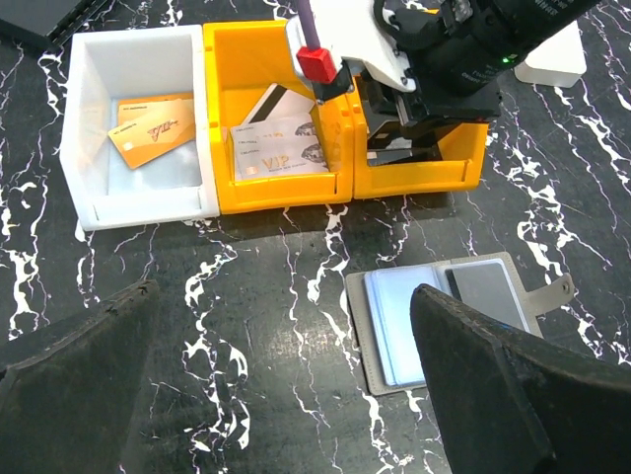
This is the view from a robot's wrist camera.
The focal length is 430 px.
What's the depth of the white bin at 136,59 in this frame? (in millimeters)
413 millimeters

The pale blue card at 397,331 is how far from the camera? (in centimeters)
35.3 centimeters

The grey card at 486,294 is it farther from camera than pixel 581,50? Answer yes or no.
No

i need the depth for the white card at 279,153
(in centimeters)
43.1 centimeters

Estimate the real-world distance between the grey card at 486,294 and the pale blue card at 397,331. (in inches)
3.6 inches

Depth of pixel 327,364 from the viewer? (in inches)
14.0 inches

